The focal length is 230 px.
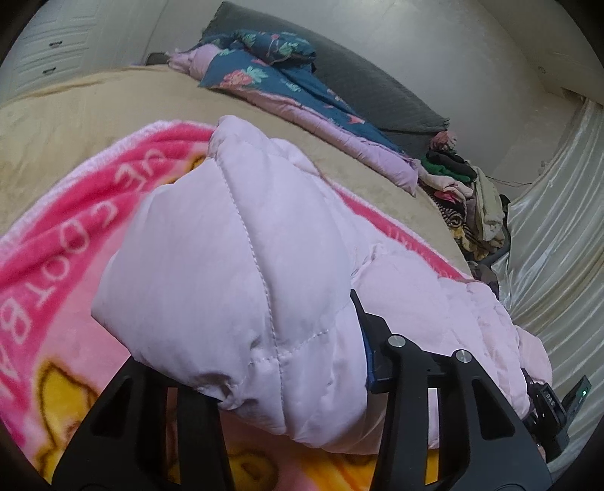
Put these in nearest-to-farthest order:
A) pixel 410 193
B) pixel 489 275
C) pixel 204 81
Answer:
pixel 204 81 < pixel 410 193 < pixel 489 275

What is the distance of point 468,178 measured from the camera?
1413mm

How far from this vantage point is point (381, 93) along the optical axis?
1.500 metres

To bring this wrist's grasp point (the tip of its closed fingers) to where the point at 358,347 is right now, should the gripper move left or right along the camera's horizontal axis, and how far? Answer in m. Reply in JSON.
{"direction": "right", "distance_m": 0.021}

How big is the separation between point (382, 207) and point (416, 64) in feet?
5.755

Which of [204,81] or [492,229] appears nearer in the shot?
[204,81]

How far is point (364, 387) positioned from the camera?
0.072 meters

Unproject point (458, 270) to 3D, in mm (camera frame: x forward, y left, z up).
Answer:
(679, -555, -108)

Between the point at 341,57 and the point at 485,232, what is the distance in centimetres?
170.8

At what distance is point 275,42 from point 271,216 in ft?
4.367

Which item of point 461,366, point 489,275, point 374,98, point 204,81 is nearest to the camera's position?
point 461,366

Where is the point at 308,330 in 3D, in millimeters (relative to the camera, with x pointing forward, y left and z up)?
(71, -2, -29)

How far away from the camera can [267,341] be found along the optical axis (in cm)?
6.3

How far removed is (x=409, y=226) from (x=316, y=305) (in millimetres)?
767

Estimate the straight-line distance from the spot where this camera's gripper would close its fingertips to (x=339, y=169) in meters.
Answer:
0.722

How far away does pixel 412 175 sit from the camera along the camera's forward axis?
1.115 m

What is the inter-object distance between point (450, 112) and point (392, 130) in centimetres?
74.2

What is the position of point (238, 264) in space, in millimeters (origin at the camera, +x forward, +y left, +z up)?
(64, 18, -7)

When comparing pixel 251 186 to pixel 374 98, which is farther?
pixel 374 98

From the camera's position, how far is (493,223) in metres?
1.321

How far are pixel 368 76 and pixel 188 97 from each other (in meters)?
1.452

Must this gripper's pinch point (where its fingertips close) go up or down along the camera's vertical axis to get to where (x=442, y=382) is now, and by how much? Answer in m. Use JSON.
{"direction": "down", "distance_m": 0.019}

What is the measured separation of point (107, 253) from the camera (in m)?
0.173

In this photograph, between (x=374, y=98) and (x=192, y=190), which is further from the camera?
(x=374, y=98)

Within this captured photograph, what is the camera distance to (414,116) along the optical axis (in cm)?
156.6

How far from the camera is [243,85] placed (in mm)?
855

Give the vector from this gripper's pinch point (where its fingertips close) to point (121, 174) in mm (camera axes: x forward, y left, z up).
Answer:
(104, 243, 123)
